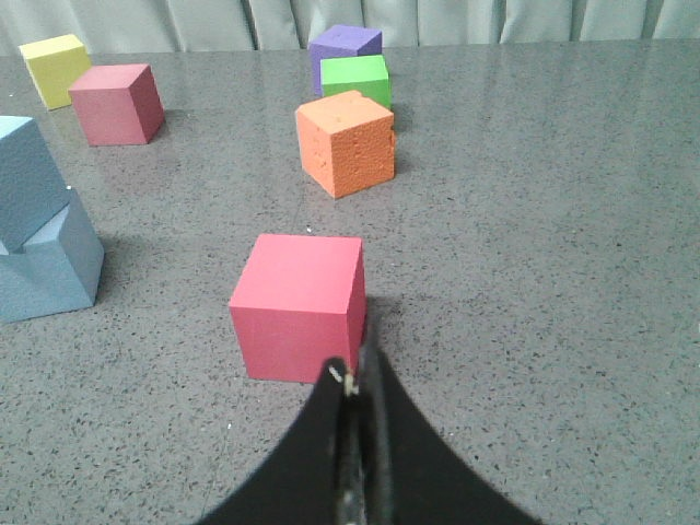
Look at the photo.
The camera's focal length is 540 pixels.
- With the plain blue block at pixel (33, 186) as the goal, is the required motion of the pink cube at pixel (298, 305) to the left or to the right in the image?
A: right
B: left
- B
- Compared with the plain blue block at pixel (33, 186), is the notched block at pixel (343, 130) further right or left in the photo?
A: right
B: left
- A
- Please say whether the plain blue block at pixel (33, 186) appears left or right of the purple cube at pixel (343, 41) in the photo.
A: left
B: right
- A
- With the camera as the reference point, is the purple cube at pixel (343, 41) closer or farther than the pink cube at pixel (298, 305)?
A: farther
B: closer
- A
- Thinking about the notched block at pixel (343, 130), would the pink cube at pixel (298, 305) need to go farther away from the camera or closer to the camera to end up in the same spot?
A: farther
B: closer
- A
- The notched block at pixel (343, 130) is the goal: which vertical direction on screen gets the pink cube at pixel (298, 305) there?
A: down
B: up
- B
- I'm curious, is the notched block at pixel (343, 130) narrower than 5.1cm?
A: Yes
B: No
- B
- In the picture, does the path from the pink cube at pixel (298, 305) to the purple cube at pixel (343, 41) go down or up?
A: down
B: up
- B
